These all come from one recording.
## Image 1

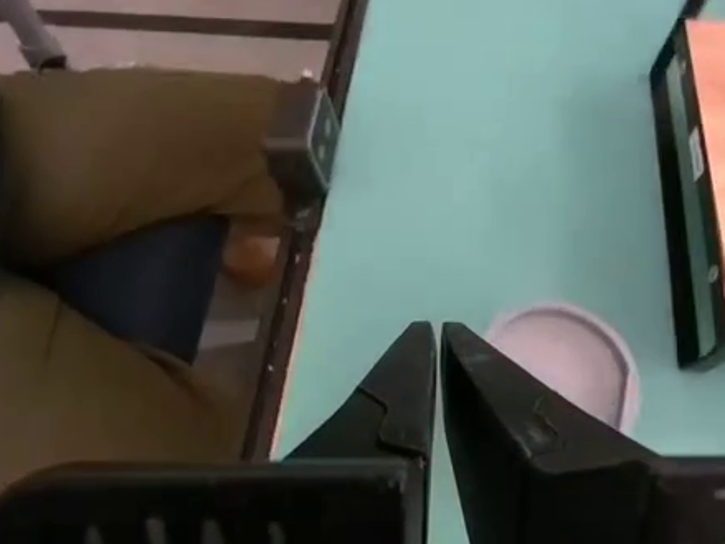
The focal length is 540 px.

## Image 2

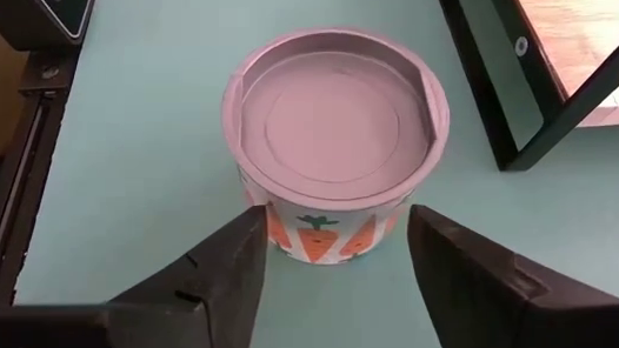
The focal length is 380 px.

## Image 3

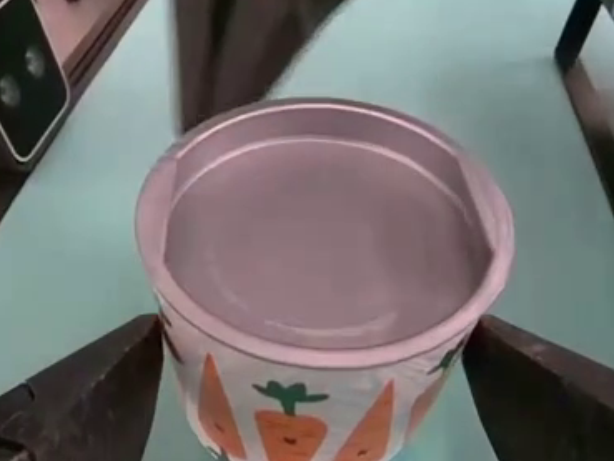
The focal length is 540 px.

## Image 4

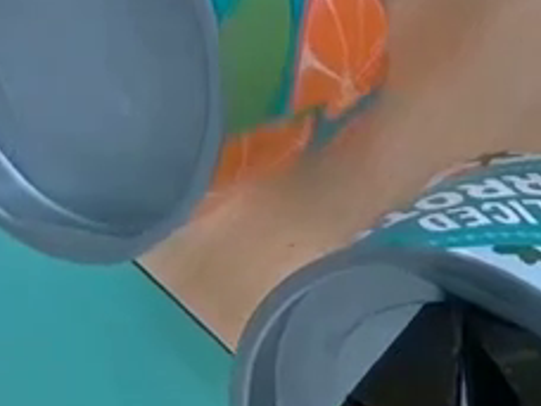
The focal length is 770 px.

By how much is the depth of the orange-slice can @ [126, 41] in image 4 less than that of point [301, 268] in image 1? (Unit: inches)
7in

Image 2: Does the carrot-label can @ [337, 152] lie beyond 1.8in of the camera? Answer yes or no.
yes

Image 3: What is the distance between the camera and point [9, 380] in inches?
5in

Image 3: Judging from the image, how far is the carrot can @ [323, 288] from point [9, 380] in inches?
4in

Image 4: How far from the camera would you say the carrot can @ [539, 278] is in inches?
4in

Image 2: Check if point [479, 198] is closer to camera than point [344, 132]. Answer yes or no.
no

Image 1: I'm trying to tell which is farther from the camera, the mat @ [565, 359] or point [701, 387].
point [701, 387]

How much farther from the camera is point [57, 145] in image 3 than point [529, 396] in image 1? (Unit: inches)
5in

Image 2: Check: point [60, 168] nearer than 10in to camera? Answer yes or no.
yes

